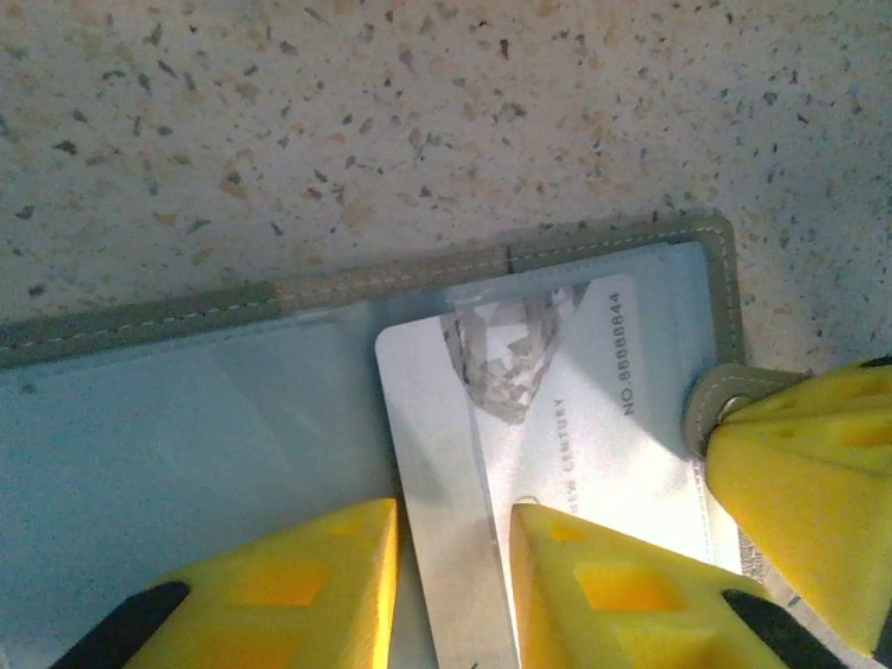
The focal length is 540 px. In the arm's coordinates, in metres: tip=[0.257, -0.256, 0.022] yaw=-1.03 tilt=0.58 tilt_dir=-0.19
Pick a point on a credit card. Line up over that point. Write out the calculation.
Credit card: at (558, 404)
Spot straight below the gripper: (429, 510)
Gap right in the image ~ 0.027 m
Gap up in the image ~ 0.019 m
Image right, in the arm's axes = (cos(yaw), sin(yaw)) = (cos(-1.03), sin(-1.03)) = (0.515, -0.857)
Image up, in the arm's axes = (-sin(yaw), cos(yaw)) = (0.857, 0.515)
Move = gap right * image right + gap up * image up = 0.027 * (0.515, -0.857) + 0.019 * (0.857, 0.515) = (0.030, -0.013) m
Target = tip + move = (0.257, -0.256) + (0.030, -0.013) = (0.287, -0.269) m
Distance to move = sqrt(0.030**2 + (-0.013)**2) = 0.033 m
Lined up before the move (within 0.02 m)? 0.033 >= 0.02, so no
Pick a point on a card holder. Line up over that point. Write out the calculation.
Card holder: at (181, 432)
Spot straight below the gripper: (429, 510)
Gap right in the image ~ -0.043 m
Gap up in the image ~ 0.019 m
Image right, in the arm's axes = (cos(yaw), sin(yaw)) = (cos(-1.03), sin(-1.03)) = (0.515, -0.857)
Image up, in the arm's axes = (-sin(yaw), cos(yaw)) = (0.857, 0.515)
Move = gap right * image right + gap up * image up = -0.043 * (0.515, -0.857) + 0.019 * (0.857, 0.515) = (-0.006, 0.047) m
Target = tip + move = (0.257, -0.256) + (-0.006, 0.047) = (0.251, -0.209) m
Distance to move = sqrt((-0.006)**2 + 0.047**2) = 0.047 m
Lined up before the move (within 0.02 m)? 0.047 >= 0.02, so no
